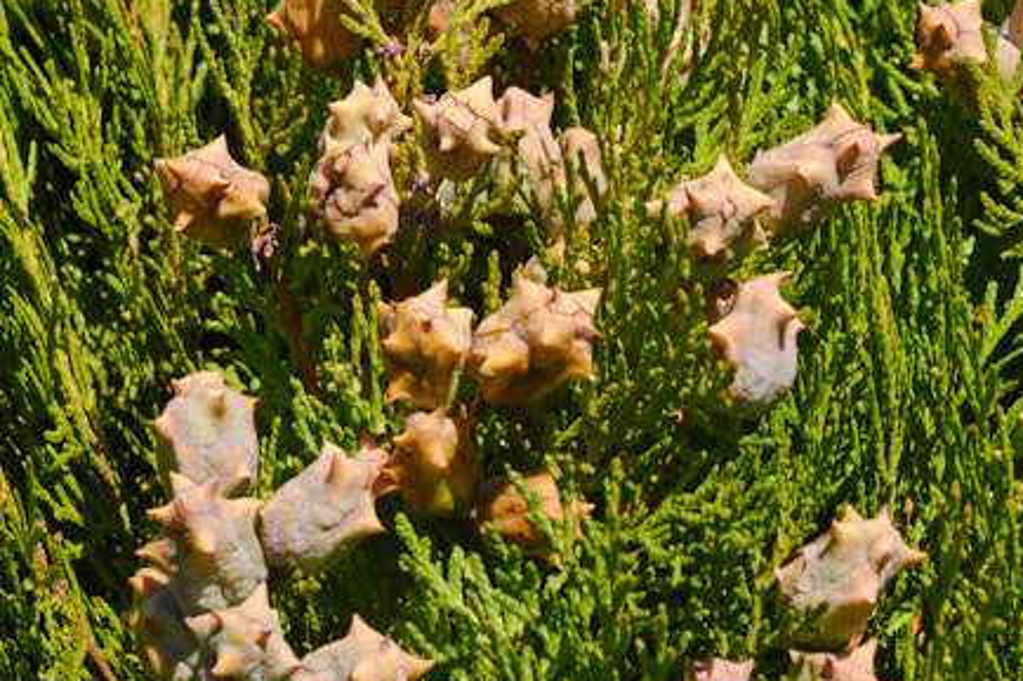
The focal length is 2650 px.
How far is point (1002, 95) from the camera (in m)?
0.357
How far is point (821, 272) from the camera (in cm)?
35.5
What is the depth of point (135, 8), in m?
0.389
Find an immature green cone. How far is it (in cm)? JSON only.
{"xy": [840, 580], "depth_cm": 32.7}
